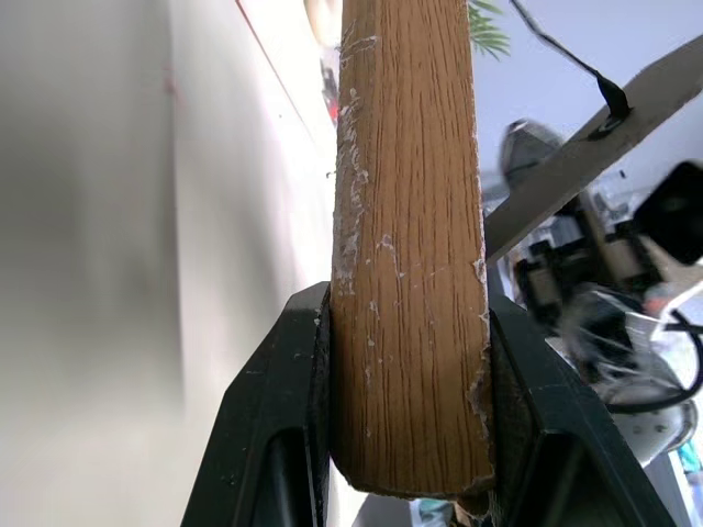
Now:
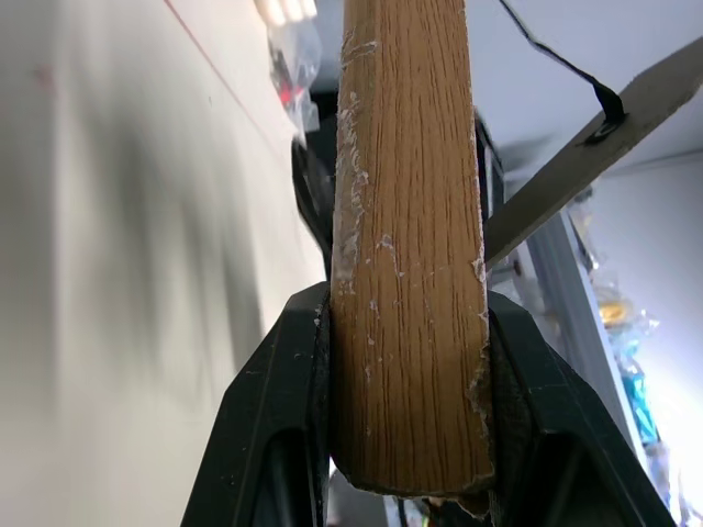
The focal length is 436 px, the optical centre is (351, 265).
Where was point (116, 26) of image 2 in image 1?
[216, 45]
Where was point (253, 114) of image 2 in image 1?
[310, 130]
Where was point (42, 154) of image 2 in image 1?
[165, 158]
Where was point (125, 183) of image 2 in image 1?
[221, 189]
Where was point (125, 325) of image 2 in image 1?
[220, 321]
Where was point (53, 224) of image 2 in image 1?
[172, 222]
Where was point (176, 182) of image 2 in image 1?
[256, 190]
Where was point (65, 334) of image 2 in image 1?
[179, 324]
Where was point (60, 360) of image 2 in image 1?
[176, 348]
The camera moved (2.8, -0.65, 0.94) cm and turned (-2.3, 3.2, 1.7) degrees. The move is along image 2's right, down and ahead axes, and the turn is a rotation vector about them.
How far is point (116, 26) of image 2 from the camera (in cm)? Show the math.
In image 1: (216, 45)
Lens distortion: small
Corrected for the turn = (216, 45) rotated by (2.3, -3.2, -1.7) degrees = (178, 23)
Disparity in x = 178 - 116 = 62 px
Pixels from centre = 178 - 351 = -173 px
Depth = (focal length × move right - pixels from centre × move ahead) / disparity = (436 × 2.8 - (-173) × 0.94) / 62 = (1220.8 - (-162.62)) / 62 = 1383.42 / 62 = 22.3 cm
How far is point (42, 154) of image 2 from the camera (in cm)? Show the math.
In image 1: (165, 158)
Lens distortion: small
Corrected for the turn = (165, 158) rotated by (2.3, -3.2, -1.7) degrees = (130, 142)
Disparity in x = 130 - 42 = 88 px
Pixels from centre = 130 - 351 = -221 px
Depth = (focal length × move right - pixels from centre × move ahead) / disparity = (436 × 2.8 - (-221) × 0.94) / 88 = (1220.8 - (-207.74)) / 88 = 1428.54 / 88 = 16.2 cm
